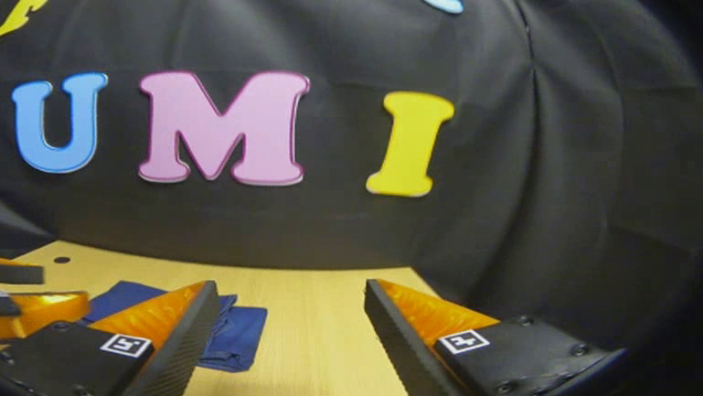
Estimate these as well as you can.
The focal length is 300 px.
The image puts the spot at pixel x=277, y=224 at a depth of 71.4 centimetres.
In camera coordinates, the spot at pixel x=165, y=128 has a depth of 54.9 centimetres.
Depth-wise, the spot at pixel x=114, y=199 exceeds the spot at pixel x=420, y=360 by 50.4 centimetres.
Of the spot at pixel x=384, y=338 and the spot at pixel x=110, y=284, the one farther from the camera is the spot at pixel x=110, y=284.
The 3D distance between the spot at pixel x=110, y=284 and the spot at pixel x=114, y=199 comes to 26.3 centimetres.
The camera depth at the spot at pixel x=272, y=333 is 50.2 centimetres.
